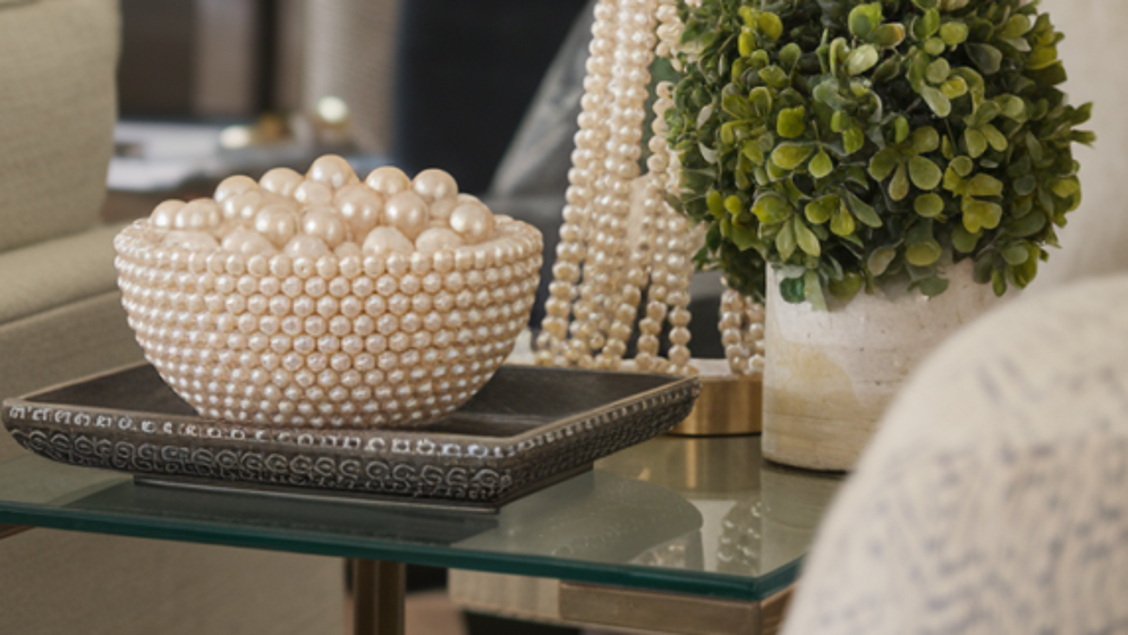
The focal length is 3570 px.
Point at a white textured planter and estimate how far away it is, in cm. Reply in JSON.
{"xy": [850, 363], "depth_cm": 187.6}
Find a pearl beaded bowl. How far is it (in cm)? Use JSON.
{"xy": [326, 294], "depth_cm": 178.3}
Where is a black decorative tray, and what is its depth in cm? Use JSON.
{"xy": [359, 462], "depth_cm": 177.7}
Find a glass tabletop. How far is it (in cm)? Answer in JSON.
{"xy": [531, 535], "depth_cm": 176.9}
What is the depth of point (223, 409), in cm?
181.7
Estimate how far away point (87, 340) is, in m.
2.283
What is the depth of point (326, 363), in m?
1.785
